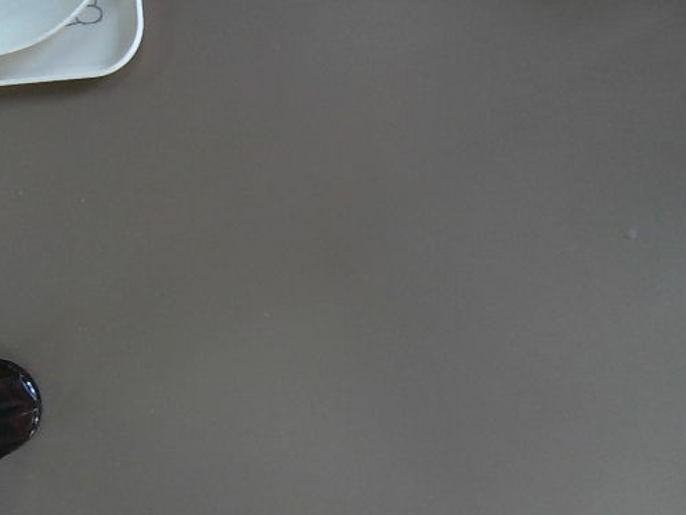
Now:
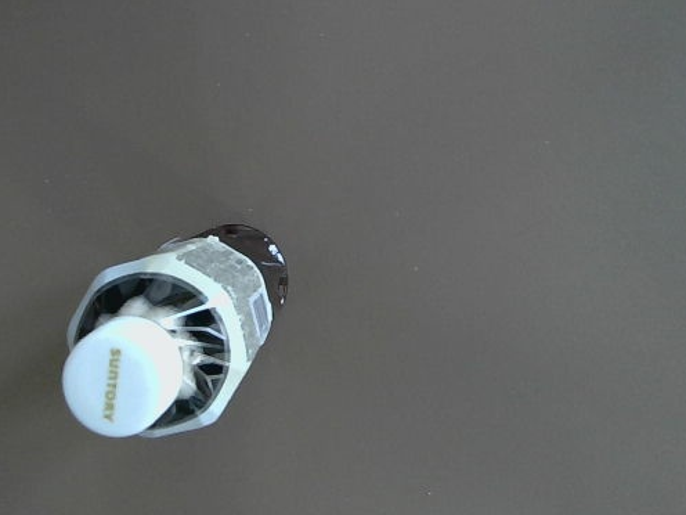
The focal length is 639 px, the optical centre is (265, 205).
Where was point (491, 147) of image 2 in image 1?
[219, 314]
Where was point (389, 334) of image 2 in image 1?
[127, 463]
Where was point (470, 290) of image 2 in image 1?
[195, 433]
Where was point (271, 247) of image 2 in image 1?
[26, 383]
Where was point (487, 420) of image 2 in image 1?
out of view
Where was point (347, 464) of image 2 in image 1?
out of view
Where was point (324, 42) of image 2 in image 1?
[84, 208]
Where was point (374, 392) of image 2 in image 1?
[112, 509]
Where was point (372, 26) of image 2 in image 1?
[125, 199]
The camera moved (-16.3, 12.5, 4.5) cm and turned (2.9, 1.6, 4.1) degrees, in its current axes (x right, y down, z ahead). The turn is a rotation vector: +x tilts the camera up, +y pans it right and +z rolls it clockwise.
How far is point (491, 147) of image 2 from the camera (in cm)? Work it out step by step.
In image 1: (219, 314)
Lens distortion: small
Without the rotation = (219, 314) rotated by (-2.9, -1.6, -4.1) degrees = (210, 352)
Parallax in x = 210 − 491 = -281 px
Pixels from centre = 210 − 265 = -55 px
Depth = (focal length × move right − pixels from centre × move ahead) ÷ parallax = (639 × (-16.3) − (-55) × 4.5) ÷ (-281) = (-10415.7 − (-247.5)) ÷ (-281) = -10168.2 ÷ (-281) = 36.2 cm
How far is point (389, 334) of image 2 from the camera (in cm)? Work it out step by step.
In image 1: (127, 463)
Lens distortion: small
Without the rotation = (127, 463) rotated by (-2.9, -1.6, -4.1) degrees = (125, 513)
Parallax in x = 125 − 389 = -264 px
Pixels from centre = 125 − 265 = -140 px
Depth = (focal length × move right − pixels from centre × move ahead) ÷ parallax = (639 × (-16.3) − (-140) × 4.5) ÷ (-264) = (-10415.7 − (-630)) ÷ (-264) = -9785.7 ÷ (-264) = 37.1 cm
